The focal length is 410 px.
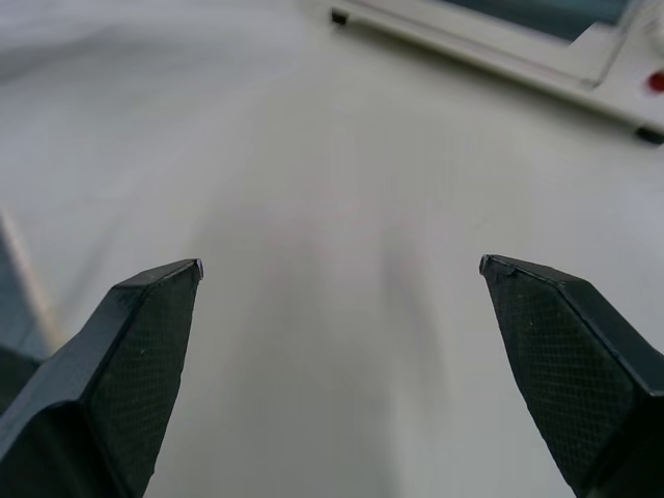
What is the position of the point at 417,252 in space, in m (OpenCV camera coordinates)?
(0.042, 0.002, 0.188)

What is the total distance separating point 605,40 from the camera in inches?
9.70

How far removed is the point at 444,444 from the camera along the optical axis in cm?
12.7

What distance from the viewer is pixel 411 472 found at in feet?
0.403

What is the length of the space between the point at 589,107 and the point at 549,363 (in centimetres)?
27.1

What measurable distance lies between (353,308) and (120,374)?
0.112 m

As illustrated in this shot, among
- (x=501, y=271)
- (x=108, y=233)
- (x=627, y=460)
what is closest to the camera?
(x=627, y=460)

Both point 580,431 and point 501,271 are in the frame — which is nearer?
point 580,431

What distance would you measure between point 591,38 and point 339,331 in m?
0.245

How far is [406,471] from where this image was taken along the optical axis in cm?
12.3

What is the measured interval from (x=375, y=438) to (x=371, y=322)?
4.5 centimetres

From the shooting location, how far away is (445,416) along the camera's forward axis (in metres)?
0.133

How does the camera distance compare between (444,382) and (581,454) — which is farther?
(444,382)

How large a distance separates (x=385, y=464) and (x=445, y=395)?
3.1 centimetres

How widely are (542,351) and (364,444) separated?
7.2 cm

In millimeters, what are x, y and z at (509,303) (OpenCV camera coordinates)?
(41, 12, 90)

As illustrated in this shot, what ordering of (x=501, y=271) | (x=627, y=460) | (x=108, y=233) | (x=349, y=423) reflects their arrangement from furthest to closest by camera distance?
1. (x=108, y=233)
2. (x=349, y=423)
3. (x=501, y=271)
4. (x=627, y=460)

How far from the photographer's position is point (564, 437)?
0.228 ft

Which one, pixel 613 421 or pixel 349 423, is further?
pixel 349 423

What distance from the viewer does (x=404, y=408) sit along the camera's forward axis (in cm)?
13.6

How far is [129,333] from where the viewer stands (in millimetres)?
65

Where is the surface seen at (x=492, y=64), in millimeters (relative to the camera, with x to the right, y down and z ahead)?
(123, -137, 303)

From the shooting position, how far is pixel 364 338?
0.156 meters
